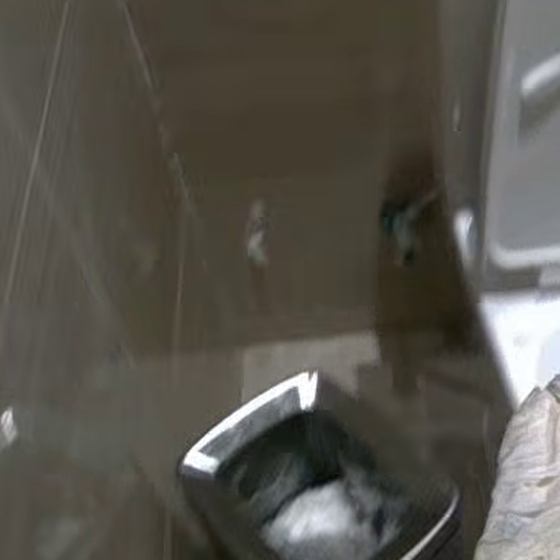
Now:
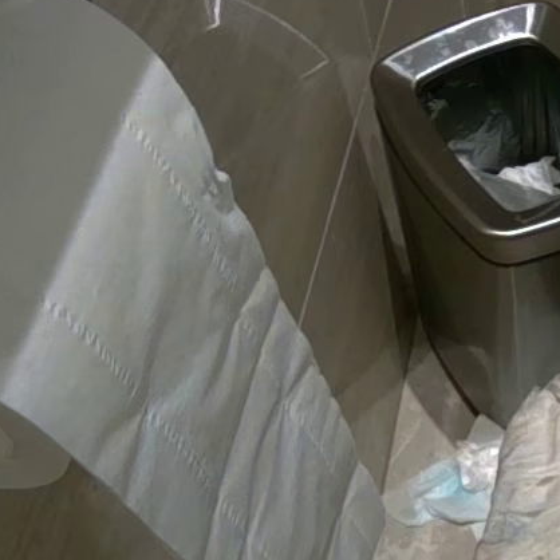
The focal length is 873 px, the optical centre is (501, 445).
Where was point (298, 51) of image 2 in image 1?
[119, 508]
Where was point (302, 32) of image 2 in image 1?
[120, 491]
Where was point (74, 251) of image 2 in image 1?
out of view
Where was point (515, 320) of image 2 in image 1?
out of view
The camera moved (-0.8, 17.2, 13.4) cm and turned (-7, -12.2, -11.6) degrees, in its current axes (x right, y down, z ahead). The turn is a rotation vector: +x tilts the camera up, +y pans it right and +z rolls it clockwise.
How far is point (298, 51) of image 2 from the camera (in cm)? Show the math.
In image 1: (119, 508)
Lens distortion: small
With the camera's turn undone = (119, 508) rotated by (7, 12.2, 11.6) degrees = (329, 346)
Shift in y = 346 − 51 = 295 px
Pixels from centre = 346 − 445 = -99 px
Depth = (focal length × move down − pixels from centre × move ahead) / shift = (873 × 17.2 − (-99) × 13.4) / 295 = (15015.6 − (-1326.6)) / 295 = 16342.2 / 295 = 55.4 cm
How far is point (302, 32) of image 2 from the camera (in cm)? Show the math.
In image 1: (120, 491)
Lens distortion: small
With the camera's turn undone = (120, 491) rotated by (7, 12.2, 11.6) degrees = (332, 330)
Shift in y = 330 − 32 = 298 px
Pixels from centre = 330 − 445 = -115 px
Depth = (focal length × move down − pixels from centre × move ahead) / shift = (873 × 17.2 − (-115) × 13.4) / 298 = (15015.6 − (-1541)) / 298 = 16556.6 / 298 = 55.6 cm
